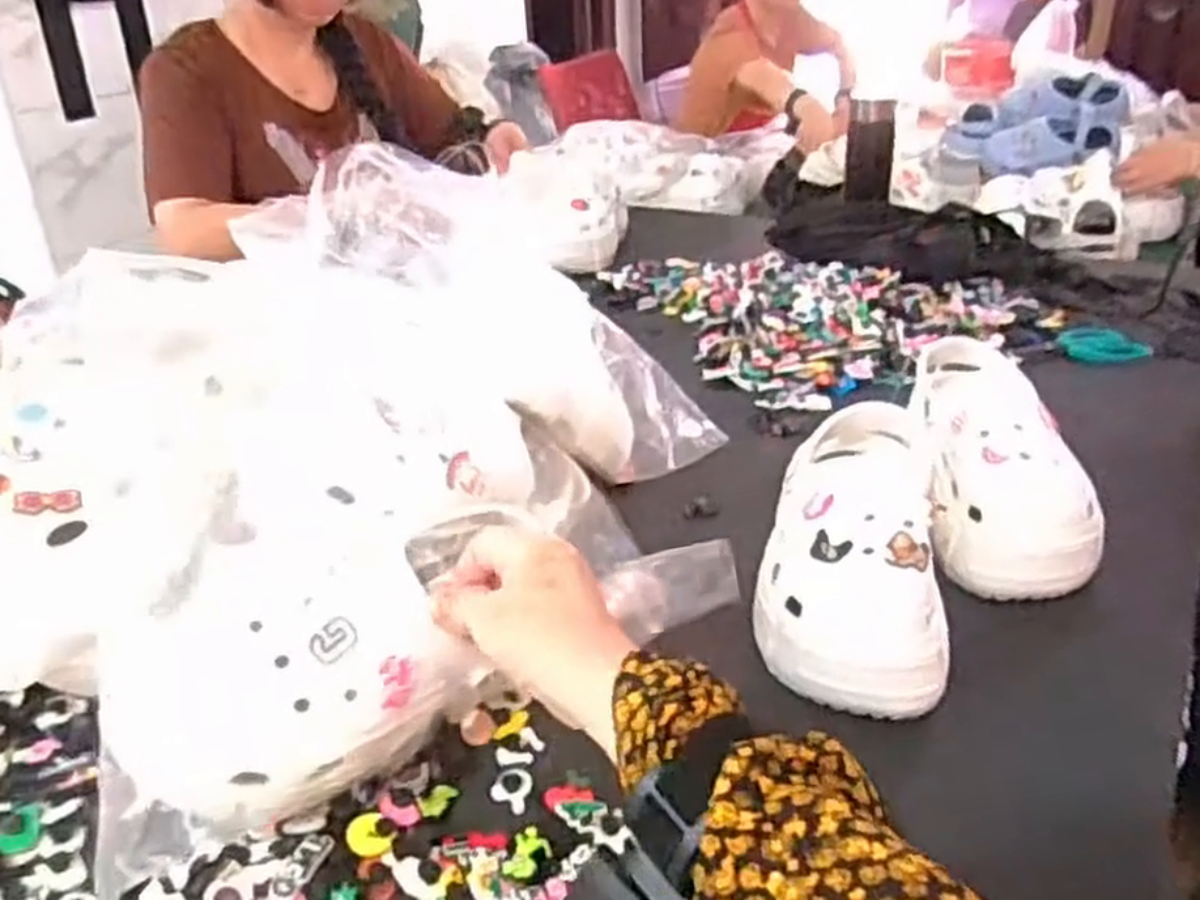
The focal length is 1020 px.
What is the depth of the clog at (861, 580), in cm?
68.5
